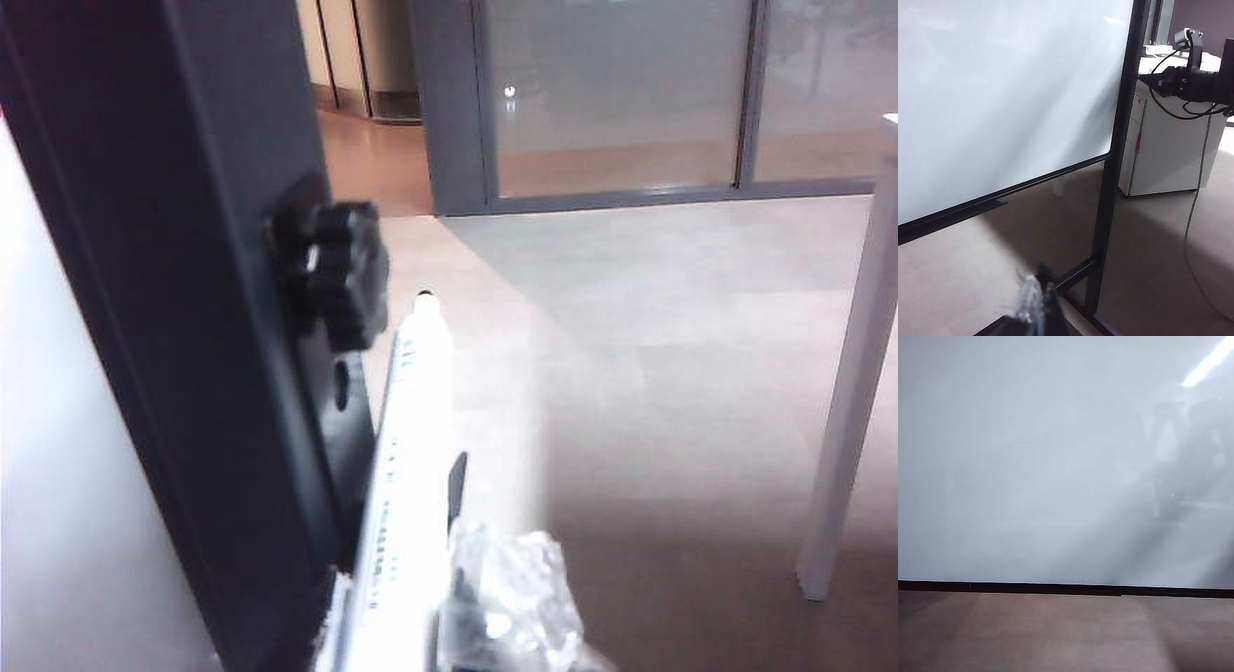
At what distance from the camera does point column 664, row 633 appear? roughly 3 feet
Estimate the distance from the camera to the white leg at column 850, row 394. roughly 3 feet
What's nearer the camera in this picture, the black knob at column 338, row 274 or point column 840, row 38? the black knob at column 338, row 274
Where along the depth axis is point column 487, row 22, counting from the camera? roughly 9 feet
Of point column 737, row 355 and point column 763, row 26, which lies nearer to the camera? point column 737, row 355
